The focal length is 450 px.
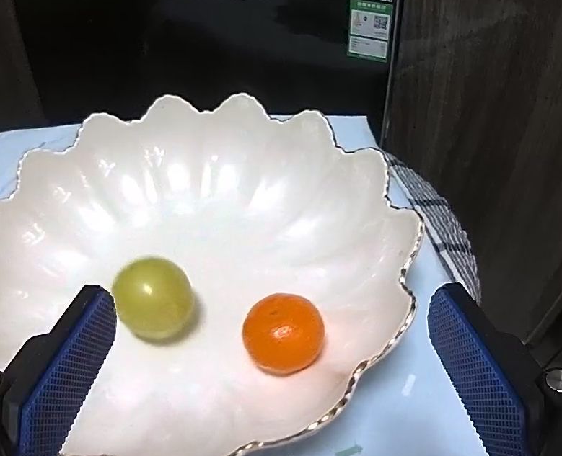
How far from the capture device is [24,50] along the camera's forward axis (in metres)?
0.615

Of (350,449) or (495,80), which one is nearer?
(350,449)

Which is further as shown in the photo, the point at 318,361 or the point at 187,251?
the point at 187,251

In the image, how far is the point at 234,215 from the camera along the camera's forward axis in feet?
1.100

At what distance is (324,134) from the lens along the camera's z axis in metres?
0.313

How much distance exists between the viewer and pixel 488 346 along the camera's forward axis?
0.281 ft

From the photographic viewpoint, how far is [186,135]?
1.127 ft

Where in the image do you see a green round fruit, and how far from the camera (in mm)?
[153, 298], 241 mm

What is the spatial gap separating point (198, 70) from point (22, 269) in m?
0.357

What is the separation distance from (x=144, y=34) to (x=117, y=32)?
4.9 cm

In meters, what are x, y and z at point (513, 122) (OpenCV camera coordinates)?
(0.254, -0.108, 0.427)

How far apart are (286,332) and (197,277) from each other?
0.095 m

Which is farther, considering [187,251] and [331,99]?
[331,99]

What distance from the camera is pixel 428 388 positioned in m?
0.239

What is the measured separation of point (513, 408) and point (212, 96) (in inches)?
21.29

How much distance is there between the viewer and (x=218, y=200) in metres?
0.342

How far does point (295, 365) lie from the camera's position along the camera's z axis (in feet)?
0.755

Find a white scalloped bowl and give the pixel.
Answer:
[192,189]

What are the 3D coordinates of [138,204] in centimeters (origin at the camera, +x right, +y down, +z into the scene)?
(-11.1, -1.6, 33.6)

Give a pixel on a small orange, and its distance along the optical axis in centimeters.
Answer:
[284, 333], 22.8 centimeters
